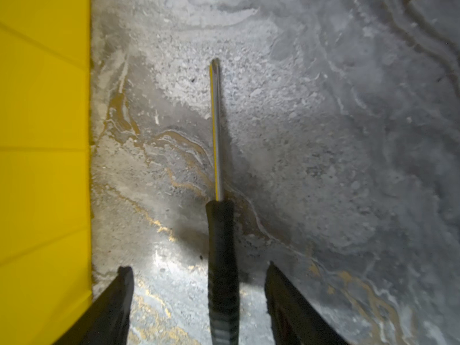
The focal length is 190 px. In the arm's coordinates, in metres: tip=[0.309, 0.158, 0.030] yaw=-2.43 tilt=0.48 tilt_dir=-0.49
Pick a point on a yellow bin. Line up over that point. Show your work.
Yellow bin: pixel (8, 149)
Going straight down, the gripper lands at: (208, 273)
Gap right in the picture ≈ -0.082 m
Gap up in the picture ≈ 0.058 m
Picture right, in the arm's axes = (cos(yaw), sin(yaw)) = (cos(-2.43), sin(-2.43)) = (-0.757, -0.653)
Picture up, in the arm's axes = (-sin(yaw), cos(yaw)) = (0.653, -0.757)
Move = gap right · picture right + gap up · picture up = -0.082 · (-0.757, -0.653) + 0.058 · (0.653, -0.757) = (0.100, 0.010) m
Goal = tip + move = (0.309, 0.158) + (0.100, 0.010) = (0.409, 0.168) m
Length of the move = √(0.100² + 0.010²) = 0.100 m
Already lined up (within 0.02 m)? 0.100 ≥ 0.02, so no
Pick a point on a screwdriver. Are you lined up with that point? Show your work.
Screwdriver: pixel (220, 226)
Going straight down, the gripper lands at: (208, 273)
Gap right in the picture ≈ 0.005 m
Gap up in the picture ≈ 0.023 m
Picture right, in the arm's axes = (cos(yaw), sin(yaw)) = (cos(-2.43), sin(-2.43)) = (-0.757, -0.653)
Picture up, in the arm's axes = (-sin(yaw), cos(yaw)) = (0.653, -0.757)
Move = gap right · picture right + gap up · picture up = 0.005 · (-0.757, -0.653) + 0.023 · (0.653, -0.757) = (0.011, -0.021) m
Goal = tip + move = (0.309, 0.158) + (0.011, -0.021) = (0.320, 0.137) m
Length of the move = √(0.011² + (-0.021)²) = 0.024 m
Lined up (within 0.02 m)? 0.024 ≥ 0.02, so no
